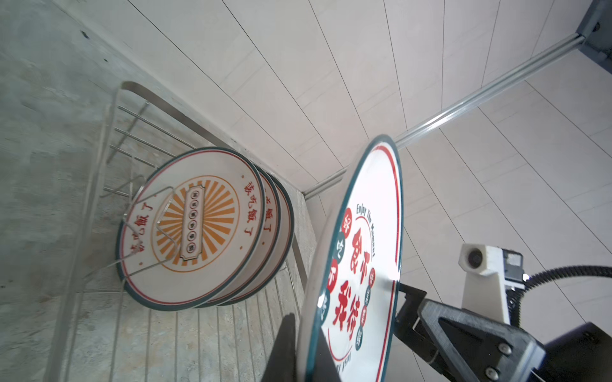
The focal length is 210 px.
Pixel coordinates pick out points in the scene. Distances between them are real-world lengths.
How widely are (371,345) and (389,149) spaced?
0.155 meters

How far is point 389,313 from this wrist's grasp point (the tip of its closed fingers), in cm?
16.5

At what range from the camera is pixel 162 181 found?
268 millimetres

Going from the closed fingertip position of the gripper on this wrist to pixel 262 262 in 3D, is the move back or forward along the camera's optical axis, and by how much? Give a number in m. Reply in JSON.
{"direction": "forward", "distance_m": 0.133}

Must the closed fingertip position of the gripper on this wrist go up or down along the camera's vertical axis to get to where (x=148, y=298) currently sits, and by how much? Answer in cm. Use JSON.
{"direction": "down", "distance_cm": 3.9}

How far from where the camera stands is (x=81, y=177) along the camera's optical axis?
0.808 feet

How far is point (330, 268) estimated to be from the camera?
79 mm

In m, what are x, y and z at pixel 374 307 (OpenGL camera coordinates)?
(0.069, -0.089, -0.190)

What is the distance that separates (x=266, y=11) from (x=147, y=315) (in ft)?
1.685

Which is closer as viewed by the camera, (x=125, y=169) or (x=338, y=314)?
(x=338, y=314)

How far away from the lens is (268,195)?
0.876 feet

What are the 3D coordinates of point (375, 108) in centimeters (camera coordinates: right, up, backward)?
(23.8, 26.4, -65.2)

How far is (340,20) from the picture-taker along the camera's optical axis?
1.479 ft

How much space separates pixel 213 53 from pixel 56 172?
356mm

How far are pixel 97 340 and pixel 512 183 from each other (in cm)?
95.0

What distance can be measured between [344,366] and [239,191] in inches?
7.33

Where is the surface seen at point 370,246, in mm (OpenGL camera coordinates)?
(60, -35, -175)

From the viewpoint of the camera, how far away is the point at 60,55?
0.920ft

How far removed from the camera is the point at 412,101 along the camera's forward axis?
0.665m

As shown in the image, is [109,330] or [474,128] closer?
[109,330]

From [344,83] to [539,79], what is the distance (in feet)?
2.074

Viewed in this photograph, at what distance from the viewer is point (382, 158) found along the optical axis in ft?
0.510

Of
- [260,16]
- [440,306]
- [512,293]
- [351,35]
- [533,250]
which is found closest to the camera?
[440,306]

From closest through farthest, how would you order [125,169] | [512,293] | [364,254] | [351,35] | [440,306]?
1. [364,254]
2. [440,306]
3. [512,293]
4. [125,169]
5. [351,35]

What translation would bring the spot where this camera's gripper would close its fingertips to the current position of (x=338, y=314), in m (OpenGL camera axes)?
(0.025, -0.016, -0.038)

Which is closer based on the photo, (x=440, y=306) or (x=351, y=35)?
(x=440, y=306)

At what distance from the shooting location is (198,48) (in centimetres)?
44.0
